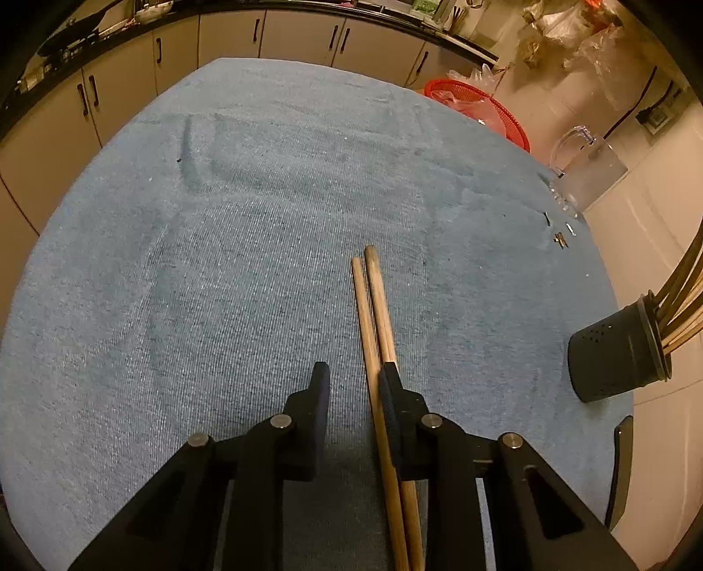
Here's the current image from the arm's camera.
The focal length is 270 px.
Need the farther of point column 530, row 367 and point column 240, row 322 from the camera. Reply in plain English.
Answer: Out of point column 530, row 367 and point column 240, row 322, the one further from the camera is point column 530, row 367.
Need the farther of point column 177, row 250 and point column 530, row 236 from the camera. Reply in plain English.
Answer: Out of point column 177, row 250 and point column 530, row 236, the one further from the camera is point column 530, row 236.
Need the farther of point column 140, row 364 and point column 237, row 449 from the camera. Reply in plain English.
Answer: Out of point column 140, row 364 and point column 237, row 449, the one further from the camera is point column 140, row 364.
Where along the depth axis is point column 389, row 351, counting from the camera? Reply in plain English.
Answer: From where the picture was taken, point column 389, row 351 is about 13.6 cm away.
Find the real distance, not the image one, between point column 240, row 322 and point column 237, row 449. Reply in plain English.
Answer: Point column 240, row 322 and point column 237, row 449 are 7.0 cm apart.
